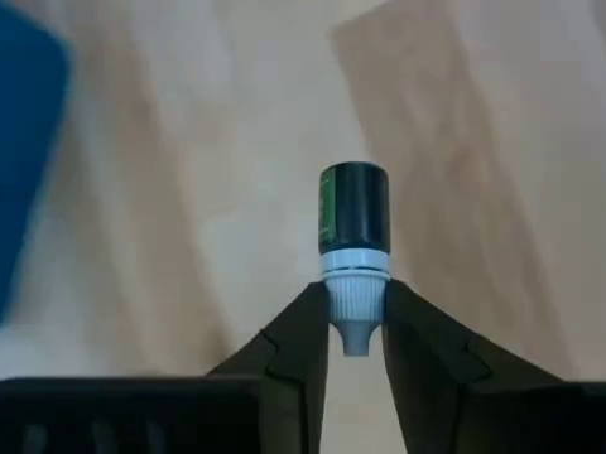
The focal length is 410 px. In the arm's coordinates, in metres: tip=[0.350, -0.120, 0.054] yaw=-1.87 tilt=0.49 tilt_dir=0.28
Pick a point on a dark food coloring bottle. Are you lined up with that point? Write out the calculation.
Dark food coloring bottle: at (354, 233)
Where the gripper would land: (358, 301)
Error right in the image ≈ 0.001 m
Error up in the image ≈ 0.017 m
Image right, in the arm's axes = (cos(yaw), sin(yaw)) = (cos(-1.87), sin(-1.87)) = (-0.295, -0.956)
Image up, in the arm's axes = (-sin(yaw), cos(yaw)) = (0.956, -0.295)
Move = error right · image right + error up · image up = 0.001 · (-0.295, -0.956) + 0.017 · (0.956, -0.295) = (0.016, -0.006) m
New position = tip + move = (0.350, -0.120) + (0.016, -0.006) = (0.366, -0.126) m
Distance to move = √(0.016² + (-0.006)²) = 0.017 m
Lined up (within 0.02 m)? 0.017 < 0.02, so yes
